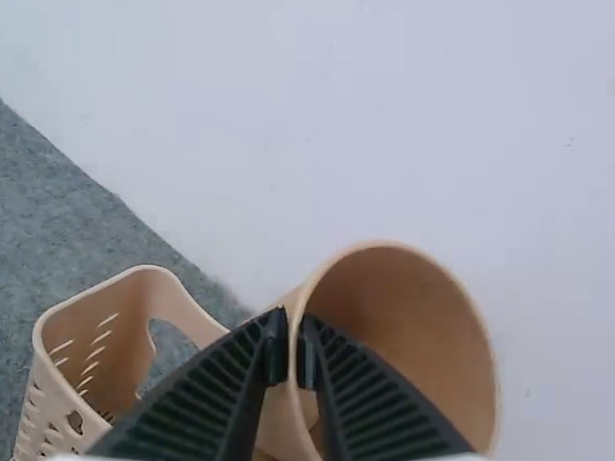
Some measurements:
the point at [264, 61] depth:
13.4 inches
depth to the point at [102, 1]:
15.1 inches
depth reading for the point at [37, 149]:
17.6 inches
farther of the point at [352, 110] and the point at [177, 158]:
the point at [177, 158]
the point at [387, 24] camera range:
12.0 inches
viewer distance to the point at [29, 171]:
17.0 inches
